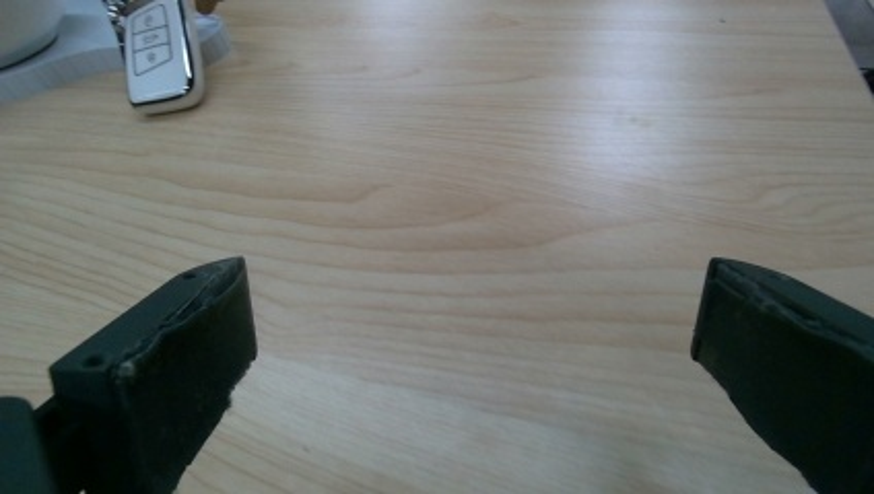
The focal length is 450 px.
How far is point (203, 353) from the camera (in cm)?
7.1
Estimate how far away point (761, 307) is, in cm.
7.2
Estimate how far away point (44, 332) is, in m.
0.165
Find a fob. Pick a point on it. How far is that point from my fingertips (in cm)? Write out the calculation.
Where the fingertips would meet: pixel (471, 280), depth ~ 11.2 cm
Fob: pixel (161, 46), depth ~ 25.3 cm
Ahead = object depth - fingertip depth = 25.3 - 11.2 = 14.1 cm
Right of the fingertips ~ -16.5 cm
Down from the fingertips ~ -12.3 cm
Straight-line distance = sqrt(ahead**2 + right**2 + down**2) = sqrt(14.1**2 + (-16.5)**2 + (-12.3)**2) = 24.9 cm
